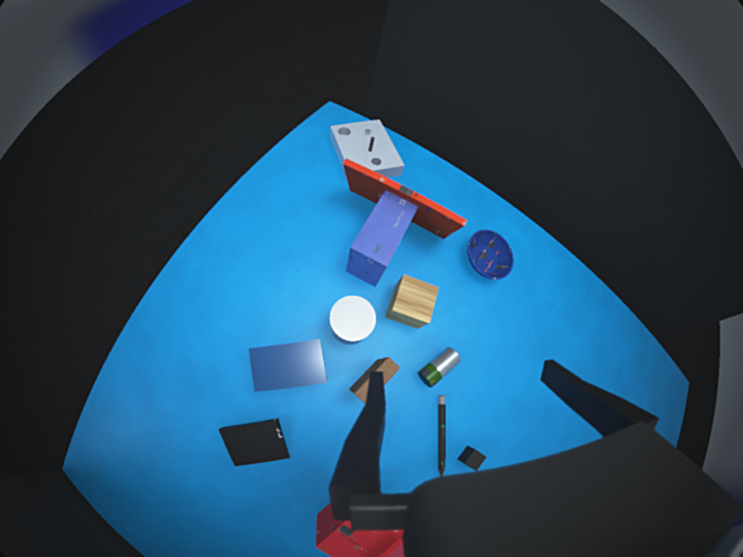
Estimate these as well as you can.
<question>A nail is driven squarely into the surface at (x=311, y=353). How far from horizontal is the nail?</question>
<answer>around 90°</answer>
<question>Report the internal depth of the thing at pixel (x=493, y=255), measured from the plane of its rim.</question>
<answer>around 2.2 centimeters</answer>
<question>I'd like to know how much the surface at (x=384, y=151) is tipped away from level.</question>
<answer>around 0°</answer>
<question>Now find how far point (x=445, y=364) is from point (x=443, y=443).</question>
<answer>around 10.2 centimeters</answer>
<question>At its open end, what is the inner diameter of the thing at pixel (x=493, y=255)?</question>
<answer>around 7.2 centimeters</answer>
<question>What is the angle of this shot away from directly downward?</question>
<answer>around 20°</answer>
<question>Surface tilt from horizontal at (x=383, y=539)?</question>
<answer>around 0°</answer>
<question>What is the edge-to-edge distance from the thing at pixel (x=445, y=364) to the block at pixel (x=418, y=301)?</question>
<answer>around 4.1 centimeters</answer>
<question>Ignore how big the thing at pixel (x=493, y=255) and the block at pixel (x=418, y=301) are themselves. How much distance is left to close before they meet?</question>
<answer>around 7.4 centimeters</answer>
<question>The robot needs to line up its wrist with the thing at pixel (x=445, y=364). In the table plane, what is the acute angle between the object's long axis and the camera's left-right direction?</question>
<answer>around 37°</answer>
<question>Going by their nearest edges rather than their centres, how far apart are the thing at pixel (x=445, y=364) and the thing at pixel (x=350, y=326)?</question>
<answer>around 7.5 centimeters</answer>
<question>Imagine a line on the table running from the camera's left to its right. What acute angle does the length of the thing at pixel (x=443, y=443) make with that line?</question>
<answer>around 89°</answer>
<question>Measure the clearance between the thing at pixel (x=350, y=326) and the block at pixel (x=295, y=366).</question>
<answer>around 1.8 centimeters</answer>
